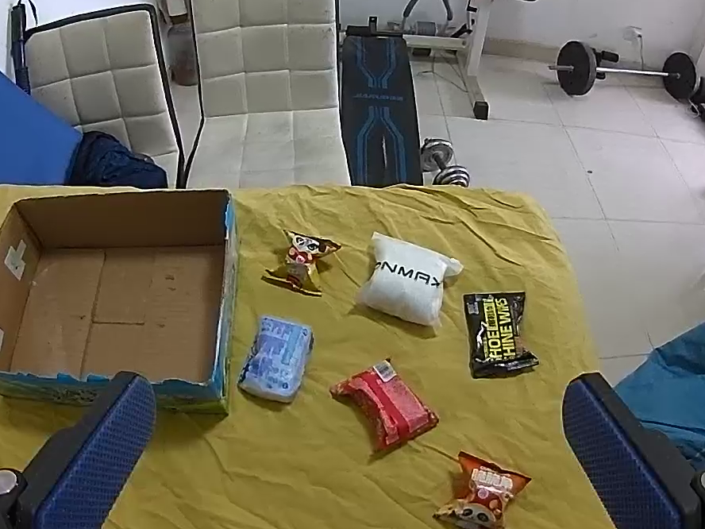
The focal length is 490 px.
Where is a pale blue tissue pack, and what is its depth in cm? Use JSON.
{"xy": [276, 357], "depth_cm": 53.2}
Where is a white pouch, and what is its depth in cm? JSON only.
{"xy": [406, 289], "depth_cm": 58.0}
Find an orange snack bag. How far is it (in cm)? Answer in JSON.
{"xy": [483, 492], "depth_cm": 42.9}
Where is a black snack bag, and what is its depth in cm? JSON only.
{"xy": [498, 334], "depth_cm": 58.1}
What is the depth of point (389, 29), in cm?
216.4
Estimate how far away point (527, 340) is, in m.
0.58
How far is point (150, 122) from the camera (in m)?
1.14
